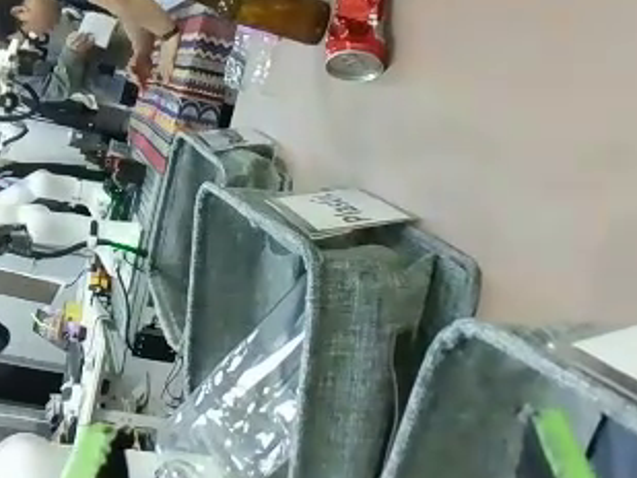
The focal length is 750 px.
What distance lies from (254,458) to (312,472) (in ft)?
0.295

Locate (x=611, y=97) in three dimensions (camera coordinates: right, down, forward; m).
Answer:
(0.156, -0.075, 0.371)

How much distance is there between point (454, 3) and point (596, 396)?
0.384m

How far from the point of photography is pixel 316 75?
79.5cm

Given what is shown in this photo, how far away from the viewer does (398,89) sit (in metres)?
0.604

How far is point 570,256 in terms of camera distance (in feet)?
1.257

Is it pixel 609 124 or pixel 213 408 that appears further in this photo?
pixel 213 408

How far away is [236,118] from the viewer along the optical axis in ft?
3.496

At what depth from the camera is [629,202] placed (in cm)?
34.8

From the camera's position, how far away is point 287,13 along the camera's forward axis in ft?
2.538

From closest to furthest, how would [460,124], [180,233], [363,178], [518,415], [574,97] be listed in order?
1. [518,415]
2. [574,97]
3. [460,124]
4. [363,178]
5. [180,233]

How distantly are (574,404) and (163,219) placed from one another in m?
0.799

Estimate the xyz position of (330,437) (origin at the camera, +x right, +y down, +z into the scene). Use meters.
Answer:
(0.008, 0.120, 0.439)

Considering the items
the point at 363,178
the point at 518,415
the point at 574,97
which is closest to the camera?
the point at 518,415

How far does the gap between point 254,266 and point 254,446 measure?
234mm

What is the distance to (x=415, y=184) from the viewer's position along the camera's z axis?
21.75 inches

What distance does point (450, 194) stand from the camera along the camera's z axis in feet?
1.662

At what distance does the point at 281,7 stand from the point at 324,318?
1.495 ft

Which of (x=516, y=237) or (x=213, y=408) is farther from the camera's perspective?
(x=213, y=408)

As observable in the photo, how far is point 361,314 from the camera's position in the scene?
429mm

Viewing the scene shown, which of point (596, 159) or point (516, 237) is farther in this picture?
point (516, 237)

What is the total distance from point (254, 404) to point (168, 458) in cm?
8.2

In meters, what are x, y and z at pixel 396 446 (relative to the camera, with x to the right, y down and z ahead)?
(0.037, 0.097, 0.340)
